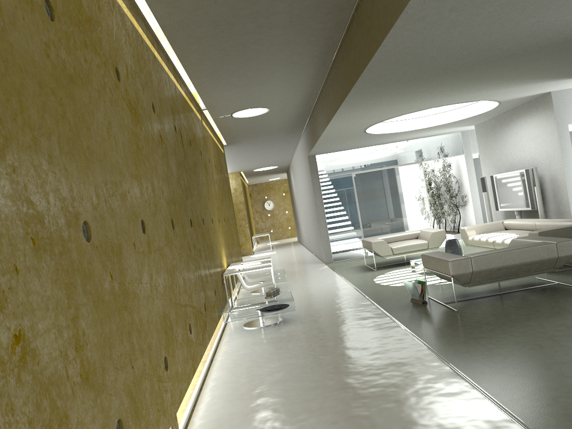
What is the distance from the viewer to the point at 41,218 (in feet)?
5.86

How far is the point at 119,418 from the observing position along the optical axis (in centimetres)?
222

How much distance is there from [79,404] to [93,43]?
76.1 inches

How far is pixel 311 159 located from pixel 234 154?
2.89 meters

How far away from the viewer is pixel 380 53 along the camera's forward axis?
15.1ft

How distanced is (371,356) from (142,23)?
3.58 meters

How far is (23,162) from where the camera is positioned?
1.72m

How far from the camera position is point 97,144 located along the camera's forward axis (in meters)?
2.55

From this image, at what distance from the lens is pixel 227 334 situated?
6.23 m

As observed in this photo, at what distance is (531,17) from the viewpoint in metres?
4.25

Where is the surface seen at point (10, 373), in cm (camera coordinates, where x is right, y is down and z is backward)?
(-79, 46, -143)

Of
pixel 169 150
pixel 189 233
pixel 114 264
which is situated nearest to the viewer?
pixel 114 264

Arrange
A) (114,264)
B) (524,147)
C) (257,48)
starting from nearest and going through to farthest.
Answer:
(114,264) < (257,48) < (524,147)

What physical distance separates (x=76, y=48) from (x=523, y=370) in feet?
11.6

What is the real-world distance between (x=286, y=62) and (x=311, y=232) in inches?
354

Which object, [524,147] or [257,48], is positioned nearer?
[257,48]

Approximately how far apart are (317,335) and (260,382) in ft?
4.46

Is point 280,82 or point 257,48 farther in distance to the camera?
point 280,82

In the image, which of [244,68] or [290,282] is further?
[290,282]

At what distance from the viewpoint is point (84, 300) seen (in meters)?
2.05

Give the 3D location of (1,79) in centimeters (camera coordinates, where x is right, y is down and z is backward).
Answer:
(-95, -45, -166)

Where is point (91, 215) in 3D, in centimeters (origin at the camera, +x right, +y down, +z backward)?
(-90, 1, -230)

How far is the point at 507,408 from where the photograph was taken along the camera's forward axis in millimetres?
3004
